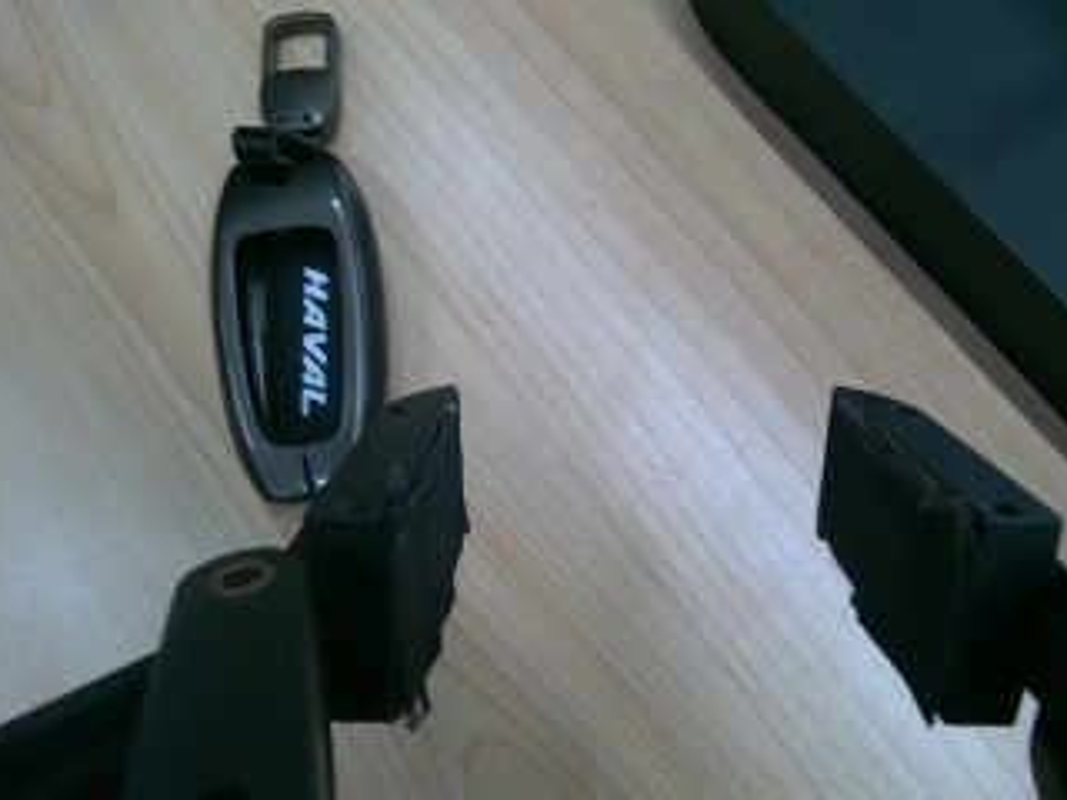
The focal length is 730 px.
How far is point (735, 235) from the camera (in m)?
0.200
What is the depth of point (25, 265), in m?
0.192
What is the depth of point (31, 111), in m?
0.204
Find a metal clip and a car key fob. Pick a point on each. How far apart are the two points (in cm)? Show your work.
Metal clip: pixel (295, 91), depth ≈ 19.7 cm
Car key fob: pixel (295, 281), depth ≈ 18.0 cm
Offset in the image plane ≈ 5.5 cm
Depth offset = 19.7 - 18.0 = 1.7 cm
Distance = √(offset in the image plane² + depth offset²) = √(5.5² + 1.7²) = 5.8 cm
